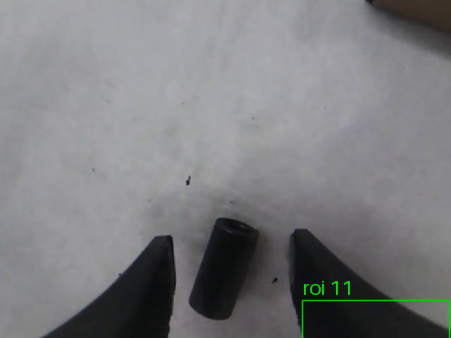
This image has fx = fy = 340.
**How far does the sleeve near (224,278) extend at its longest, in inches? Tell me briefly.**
The overall length of the sleeve near (224,278) works out to 1.5 inches.

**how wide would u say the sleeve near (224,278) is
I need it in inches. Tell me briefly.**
The physical width of the sleeve near (224,278) comes out to 0.7 inches.

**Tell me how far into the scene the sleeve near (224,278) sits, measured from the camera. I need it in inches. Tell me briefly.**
The z-distance from the camera to the sleeve near (224,278) is 5.1 inches.

